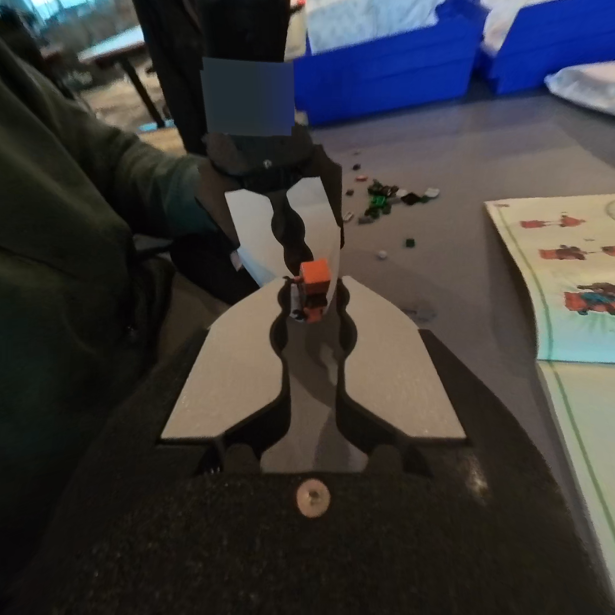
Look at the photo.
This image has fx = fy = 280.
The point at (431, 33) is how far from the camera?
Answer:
It's about 38.5 cm away.
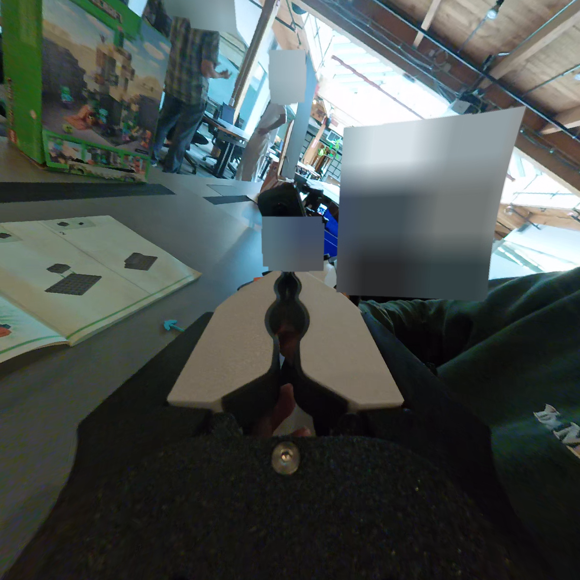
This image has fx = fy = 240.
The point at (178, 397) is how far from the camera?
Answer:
It's about 6.4 cm away.
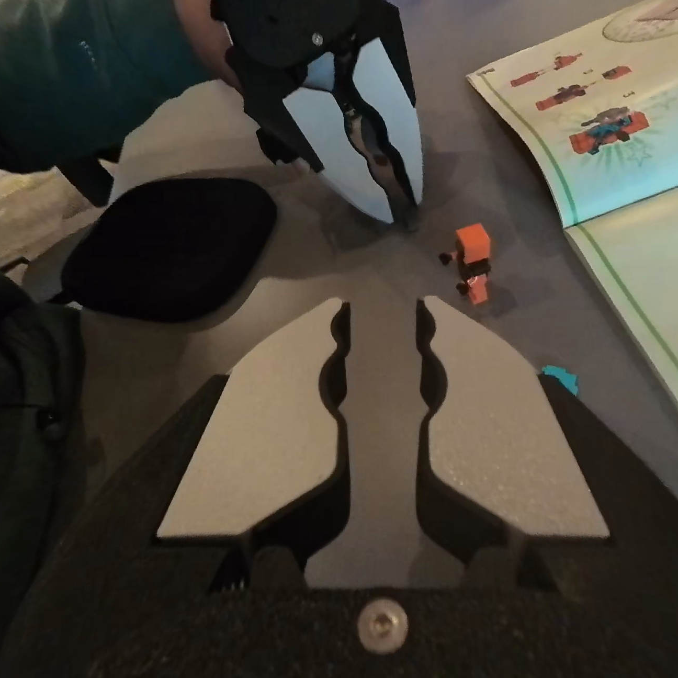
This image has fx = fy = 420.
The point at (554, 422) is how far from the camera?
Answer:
It's about 7.8 cm away.
